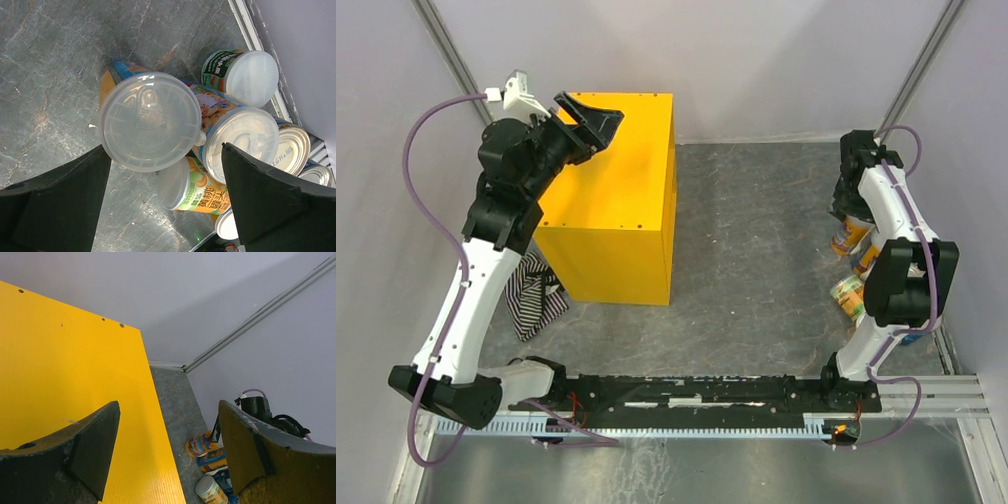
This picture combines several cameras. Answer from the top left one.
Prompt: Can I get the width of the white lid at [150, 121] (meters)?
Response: 0.064 m

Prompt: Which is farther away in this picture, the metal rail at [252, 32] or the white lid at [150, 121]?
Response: the metal rail

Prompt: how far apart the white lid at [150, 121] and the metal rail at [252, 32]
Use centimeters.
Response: 29.3 cm

